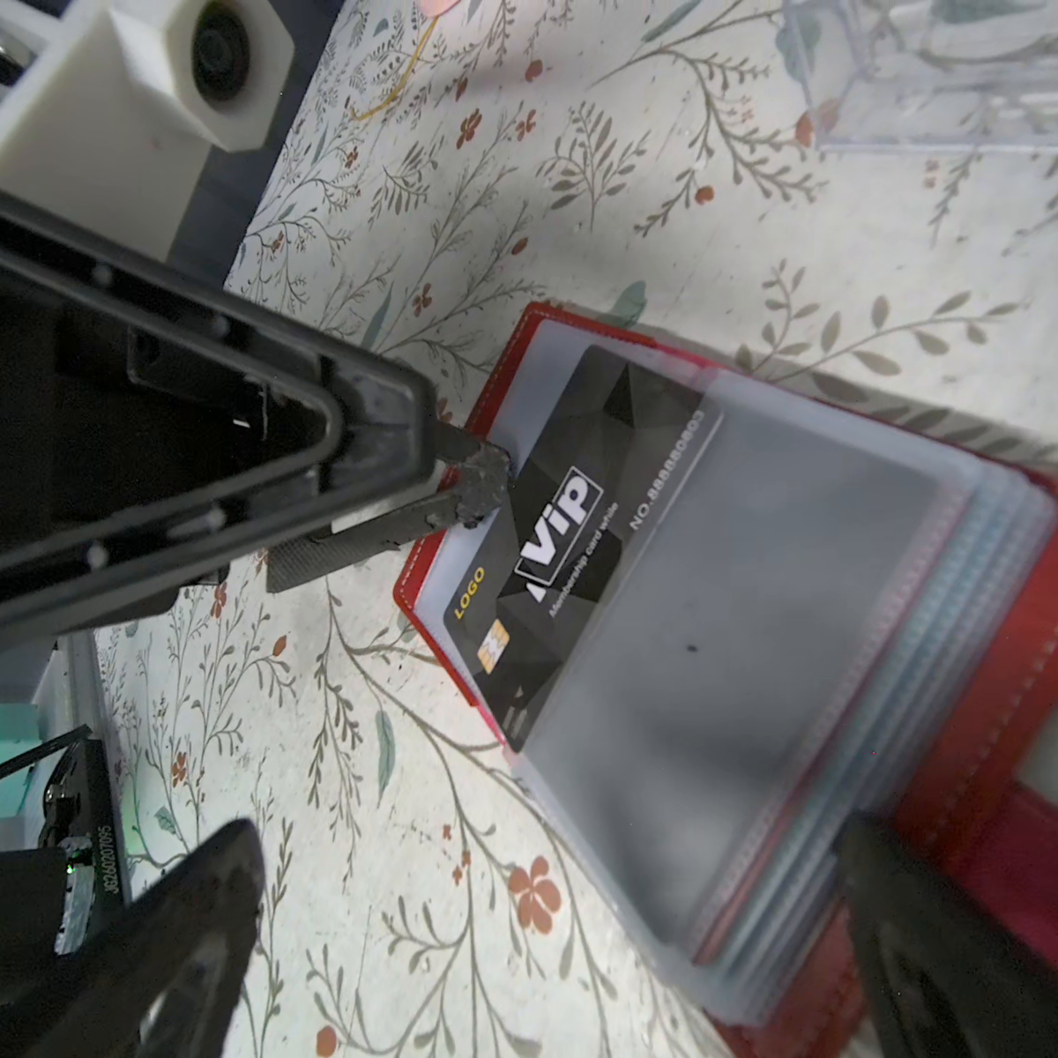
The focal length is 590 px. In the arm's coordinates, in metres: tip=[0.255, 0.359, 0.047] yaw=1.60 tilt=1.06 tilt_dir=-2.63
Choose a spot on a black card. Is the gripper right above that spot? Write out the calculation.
Black card: pixel (626, 431)
Where the gripper would land: (677, 847)
Offset right in the image ~ 0.006 m, after correcting for the viewing angle (in raw pixels, the point is left of the landing spot)
Offset up in the image ~ 0.078 m
Image right, in the arm's axes = (cos(yaw), sin(yaw)) = (cos(1.60), sin(1.60)) = (-0.029, 1.000)
Image up, in the arm's axes = (-sin(yaw), cos(yaw)) = (-1.000, -0.029)
Move = offset right * image right + offset up * image up = 0.006 * (-0.029, 1.000) + 0.078 * (-1.000, -0.029) = (-0.078, 0.004) m
Goal = tip + move = (0.255, 0.359) + (-0.078, 0.004) = (0.177, 0.363) m
Length of the move = sqrt((-0.078)**2 + 0.004**2) = 0.078 m
Lined up (within 0.02 m)? 0.078 >= 0.02, so no
